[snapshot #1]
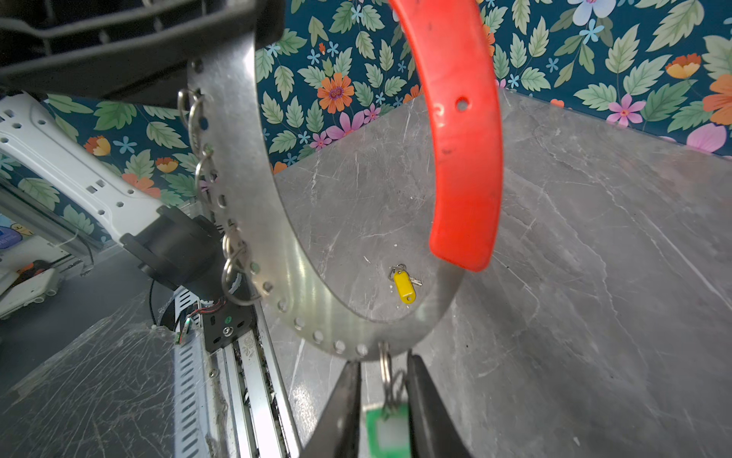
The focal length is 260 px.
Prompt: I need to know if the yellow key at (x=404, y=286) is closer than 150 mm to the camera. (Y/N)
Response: N

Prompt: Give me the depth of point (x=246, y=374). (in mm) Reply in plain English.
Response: The depth of point (x=246, y=374) is 335 mm.

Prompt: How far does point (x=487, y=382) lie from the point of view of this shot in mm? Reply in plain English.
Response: Seen from the camera, point (x=487, y=382) lies at a depth of 280 mm.

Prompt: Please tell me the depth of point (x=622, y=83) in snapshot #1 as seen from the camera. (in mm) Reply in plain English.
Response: In camera coordinates, point (x=622, y=83) in snapshot #1 has a depth of 488 mm.

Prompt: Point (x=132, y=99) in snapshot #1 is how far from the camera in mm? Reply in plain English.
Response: Point (x=132, y=99) in snapshot #1 sits 94 mm from the camera.

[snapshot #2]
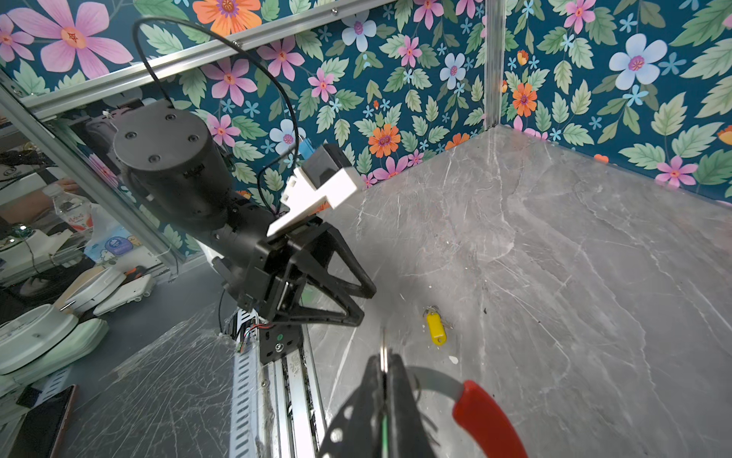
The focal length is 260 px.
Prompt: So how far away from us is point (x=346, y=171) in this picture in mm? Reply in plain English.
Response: The range from the camera to point (x=346, y=171) is 207 mm.

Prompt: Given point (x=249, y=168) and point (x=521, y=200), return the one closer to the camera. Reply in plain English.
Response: Of point (x=249, y=168) and point (x=521, y=200), the shallower in depth is point (x=521, y=200).

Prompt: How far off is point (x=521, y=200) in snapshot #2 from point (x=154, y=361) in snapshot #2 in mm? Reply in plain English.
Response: In the real scene, point (x=154, y=361) in snapshot #2 and point (x=521, y=200) in snapshot #2 are separated by 776 mm, point to point.

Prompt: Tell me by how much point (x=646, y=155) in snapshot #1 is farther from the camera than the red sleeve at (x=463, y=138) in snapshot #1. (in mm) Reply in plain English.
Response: Compared with the red sleeve at (x=463, y=138) in snapshot #1, point (x=646, y=155) in snapshot #1 is farther from the lens by 369 mm.

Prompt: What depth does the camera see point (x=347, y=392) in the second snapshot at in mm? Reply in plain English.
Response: From the look of it, point (x=347, y=392) in the second snapshot is 364 mm from the camera.

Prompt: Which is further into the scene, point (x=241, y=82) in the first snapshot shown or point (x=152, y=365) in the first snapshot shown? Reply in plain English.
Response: Measured from the camera, the farther of point (x=241, y=82) in the first snapshot shown and point (x=152, y=365) in the first snapshot shown is point (x=152, y=365) in the first snapshot shown.

